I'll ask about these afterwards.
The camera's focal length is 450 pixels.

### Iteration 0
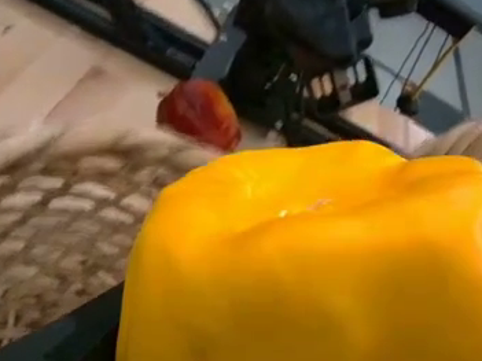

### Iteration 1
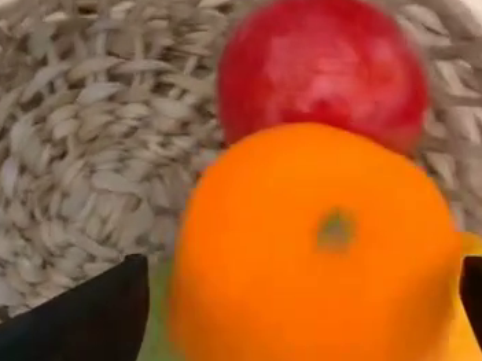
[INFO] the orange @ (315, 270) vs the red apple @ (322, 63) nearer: orange
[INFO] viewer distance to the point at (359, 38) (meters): 0.145
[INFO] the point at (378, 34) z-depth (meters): 0.147
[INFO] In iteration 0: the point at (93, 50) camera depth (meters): 0.513
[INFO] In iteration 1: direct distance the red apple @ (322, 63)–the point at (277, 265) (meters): 0.075
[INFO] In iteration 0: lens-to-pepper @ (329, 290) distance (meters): 0.058
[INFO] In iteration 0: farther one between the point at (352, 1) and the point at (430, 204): point at (352, 1)
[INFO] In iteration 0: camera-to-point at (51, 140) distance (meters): 0.136
